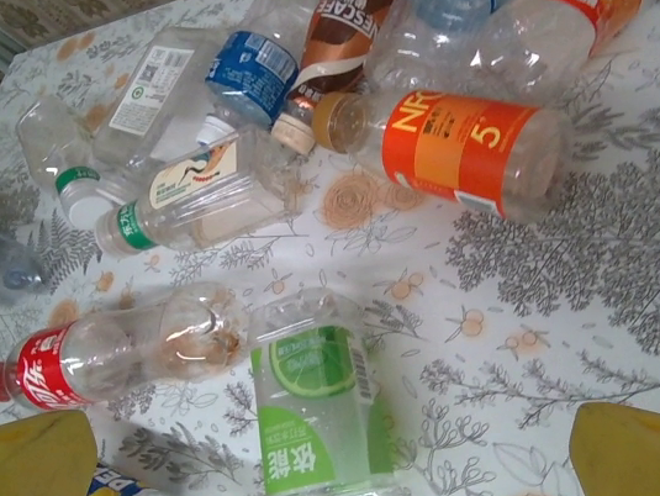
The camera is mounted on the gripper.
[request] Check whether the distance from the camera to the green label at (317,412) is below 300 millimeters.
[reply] yes
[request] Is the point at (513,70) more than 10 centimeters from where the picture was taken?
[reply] yes
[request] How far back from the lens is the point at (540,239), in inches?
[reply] About 10.5 inches from the camera.
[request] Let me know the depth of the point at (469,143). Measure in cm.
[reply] Close to 23.7 centimeters.
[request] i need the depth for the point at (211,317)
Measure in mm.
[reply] About 318 millimeters.
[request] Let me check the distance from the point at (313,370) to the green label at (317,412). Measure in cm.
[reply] Straight line: 2.0 centimeters.
